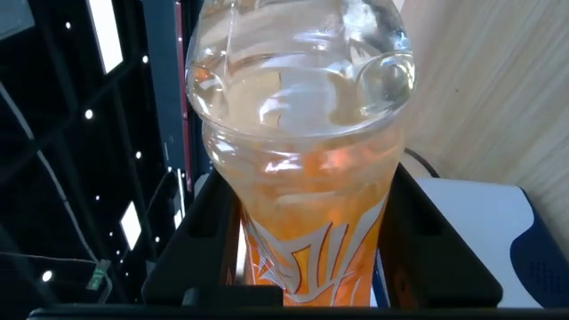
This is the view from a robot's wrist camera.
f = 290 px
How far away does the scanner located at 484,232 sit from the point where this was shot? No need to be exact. 15 cm
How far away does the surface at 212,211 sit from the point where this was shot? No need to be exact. 9 cm
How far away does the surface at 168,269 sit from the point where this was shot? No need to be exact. 7 cm
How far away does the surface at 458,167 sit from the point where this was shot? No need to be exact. 25 cm
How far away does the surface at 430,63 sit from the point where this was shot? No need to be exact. 31 cm
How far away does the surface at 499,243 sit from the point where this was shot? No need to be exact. 15 cm
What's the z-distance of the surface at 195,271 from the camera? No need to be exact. 7 cm
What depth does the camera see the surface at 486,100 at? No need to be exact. 22 cm
